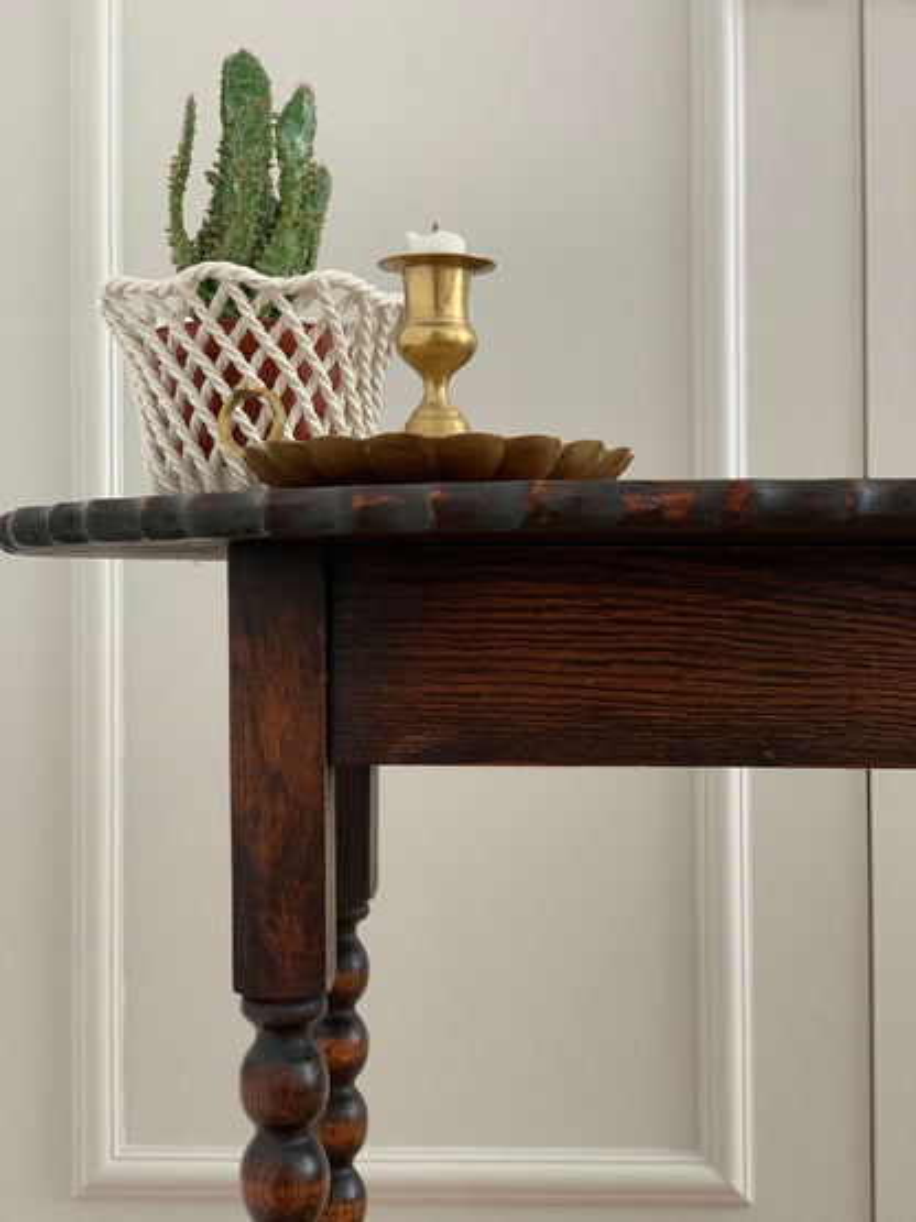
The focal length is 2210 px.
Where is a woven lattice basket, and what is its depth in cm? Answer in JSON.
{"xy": [252, 353], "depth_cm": 109.5}
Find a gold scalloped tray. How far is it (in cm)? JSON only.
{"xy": [432, 461], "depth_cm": 92.9}
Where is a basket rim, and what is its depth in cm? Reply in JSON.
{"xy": [245, 278], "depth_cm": 105.8}
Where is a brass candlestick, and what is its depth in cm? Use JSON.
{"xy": [437, 331], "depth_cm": 112.2}
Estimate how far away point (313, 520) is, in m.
0.859
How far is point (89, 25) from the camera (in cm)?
146.7
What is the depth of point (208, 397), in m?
1.089
